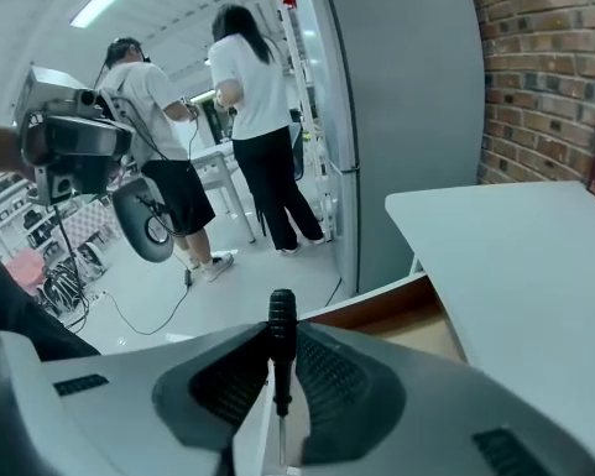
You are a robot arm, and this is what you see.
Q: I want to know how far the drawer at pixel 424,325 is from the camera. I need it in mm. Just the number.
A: 317
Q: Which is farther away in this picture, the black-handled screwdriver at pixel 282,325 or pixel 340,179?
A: pixel 340,179
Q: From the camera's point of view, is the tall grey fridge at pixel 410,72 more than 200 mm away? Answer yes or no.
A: Yes.
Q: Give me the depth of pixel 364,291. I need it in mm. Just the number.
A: 912
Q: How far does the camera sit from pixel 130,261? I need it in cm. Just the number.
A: 163.9
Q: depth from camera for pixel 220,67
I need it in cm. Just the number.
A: 57.4
